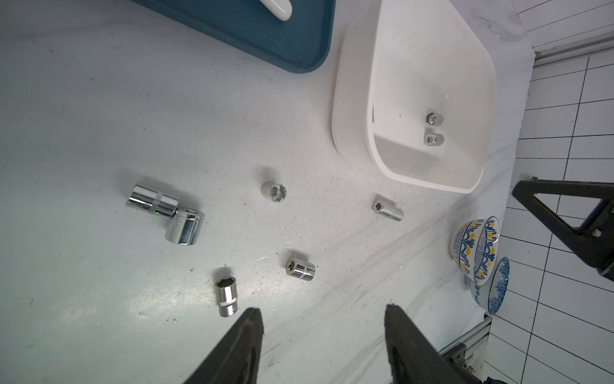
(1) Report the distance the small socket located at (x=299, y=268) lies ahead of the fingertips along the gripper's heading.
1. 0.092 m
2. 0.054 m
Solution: 1. 0.092 m
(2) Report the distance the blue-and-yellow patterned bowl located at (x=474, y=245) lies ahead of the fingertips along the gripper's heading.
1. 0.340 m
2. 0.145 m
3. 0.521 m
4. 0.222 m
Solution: 4. 0.222 m
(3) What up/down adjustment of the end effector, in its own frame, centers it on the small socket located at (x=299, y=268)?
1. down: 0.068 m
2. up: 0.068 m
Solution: 1. down: 0.068 m
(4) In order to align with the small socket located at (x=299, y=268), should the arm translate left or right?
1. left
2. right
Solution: 1. left
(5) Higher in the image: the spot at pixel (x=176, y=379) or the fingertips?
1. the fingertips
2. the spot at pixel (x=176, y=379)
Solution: 1. the fingertips
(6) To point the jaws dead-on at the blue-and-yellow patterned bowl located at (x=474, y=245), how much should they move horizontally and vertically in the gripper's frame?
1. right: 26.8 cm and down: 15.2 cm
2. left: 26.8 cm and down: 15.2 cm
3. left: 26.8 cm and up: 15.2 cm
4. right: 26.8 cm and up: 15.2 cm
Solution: 1. right: 26.8 cm and down: 15.2 cm
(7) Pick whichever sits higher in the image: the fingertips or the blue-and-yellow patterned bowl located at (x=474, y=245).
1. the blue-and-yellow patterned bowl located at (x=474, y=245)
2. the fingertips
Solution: 1. the blue-and-yellow patterned bowl located at (x=474, y=245)
